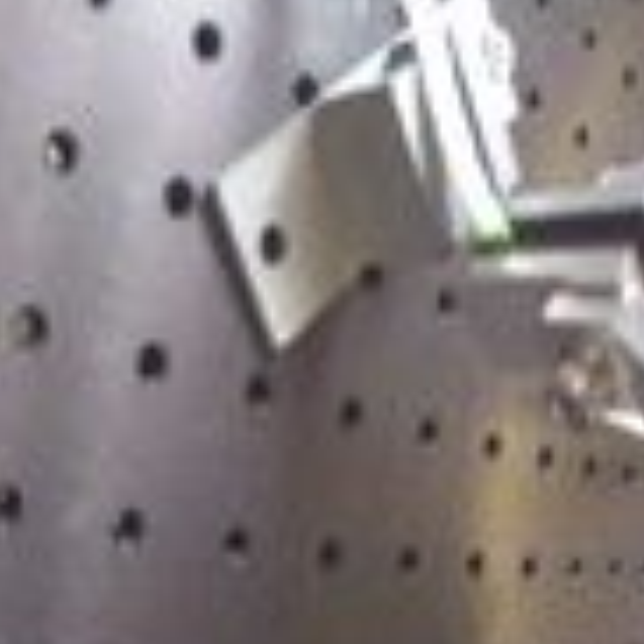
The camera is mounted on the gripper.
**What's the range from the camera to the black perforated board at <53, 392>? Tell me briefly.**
Roughly 0.130 m.

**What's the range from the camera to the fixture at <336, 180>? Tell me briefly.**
Roughly 0.160 m.

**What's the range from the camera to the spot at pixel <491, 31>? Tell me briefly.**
Roughly 0.182 m.

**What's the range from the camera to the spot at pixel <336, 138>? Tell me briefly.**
Roughly 0.154 m.

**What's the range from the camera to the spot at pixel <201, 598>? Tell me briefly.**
Roughly 0.150 m.

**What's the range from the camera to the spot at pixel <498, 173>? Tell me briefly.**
Roughly 0.154 m.

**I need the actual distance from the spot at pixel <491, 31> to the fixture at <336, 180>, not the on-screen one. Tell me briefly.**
Just about 0.057 m.

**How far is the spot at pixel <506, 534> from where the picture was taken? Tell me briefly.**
Close to 0.205 m.

